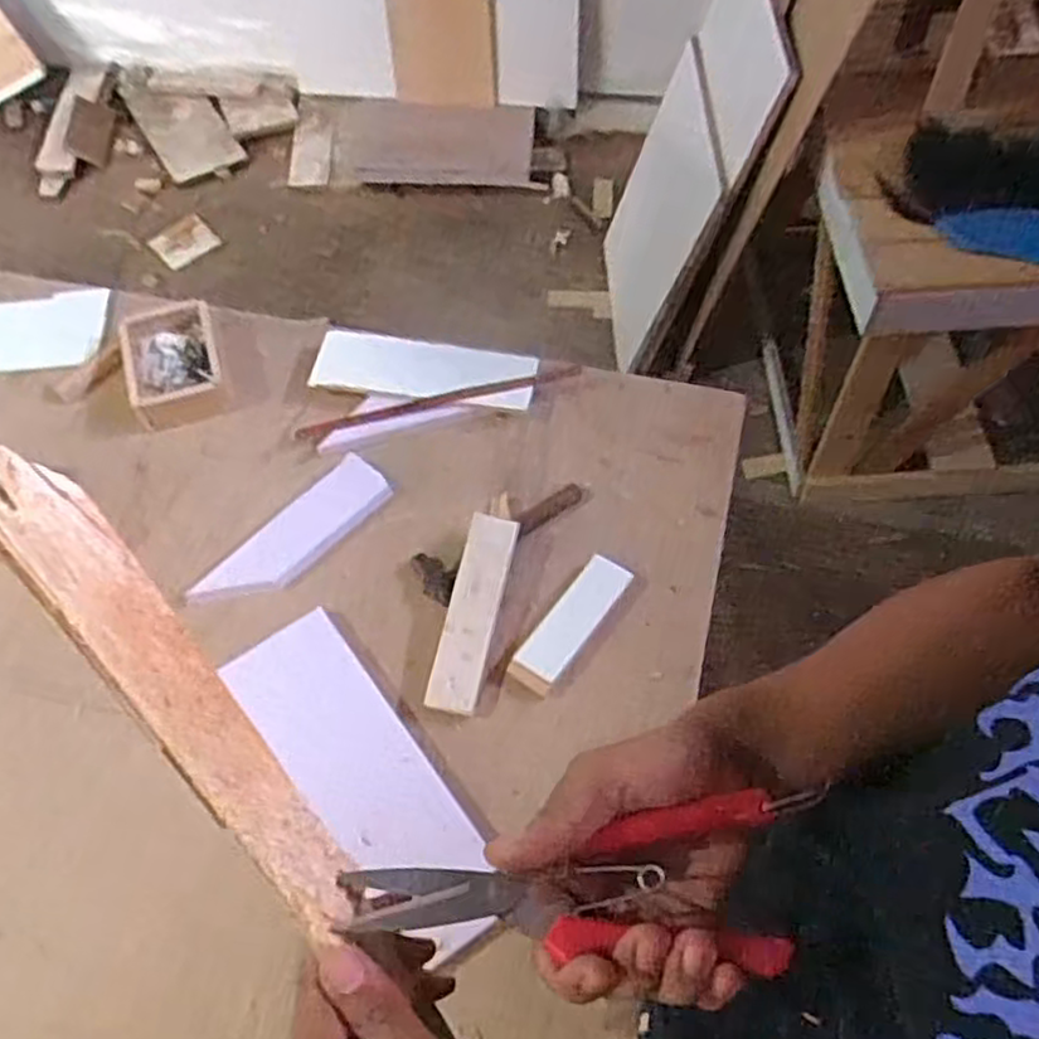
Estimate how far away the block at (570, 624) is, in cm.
81.6
